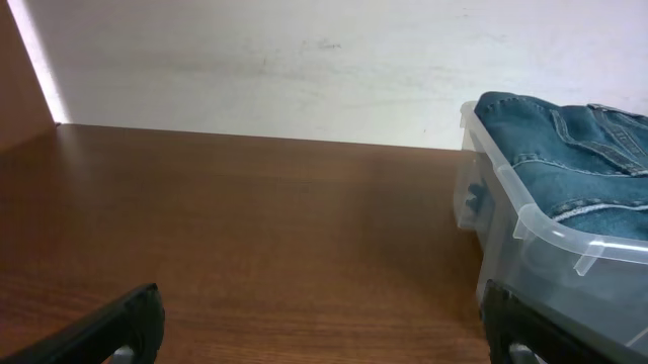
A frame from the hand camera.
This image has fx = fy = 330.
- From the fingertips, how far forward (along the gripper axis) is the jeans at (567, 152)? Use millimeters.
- 195 mm in the pointing direction.
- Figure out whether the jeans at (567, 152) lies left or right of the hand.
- Right, I think.
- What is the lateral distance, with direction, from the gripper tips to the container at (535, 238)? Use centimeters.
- 13.1 cm right to line up with the container at (535, 238).
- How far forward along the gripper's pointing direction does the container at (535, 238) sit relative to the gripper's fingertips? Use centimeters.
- 9.5 cm along the approach axis.
